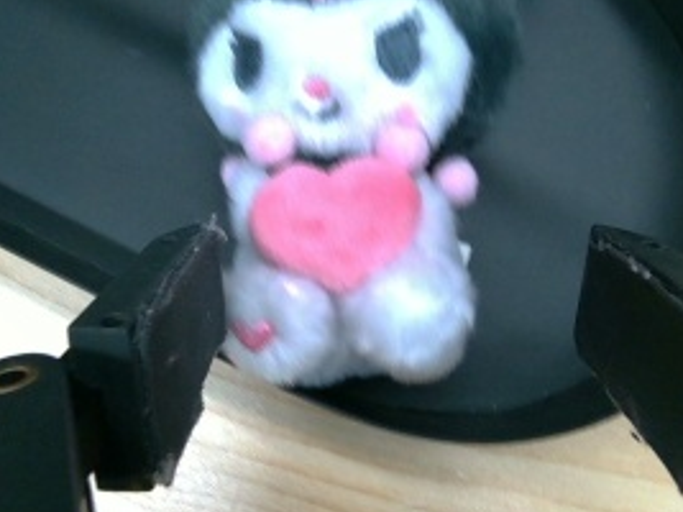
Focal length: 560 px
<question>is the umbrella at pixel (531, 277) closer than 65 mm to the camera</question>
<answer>Not found</answer>
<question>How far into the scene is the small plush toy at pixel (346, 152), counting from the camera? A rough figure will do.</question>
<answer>107 mm</answer>
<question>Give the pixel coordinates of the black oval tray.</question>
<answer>(633, 98)</answer>
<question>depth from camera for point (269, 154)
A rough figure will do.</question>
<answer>107 mm</answer>
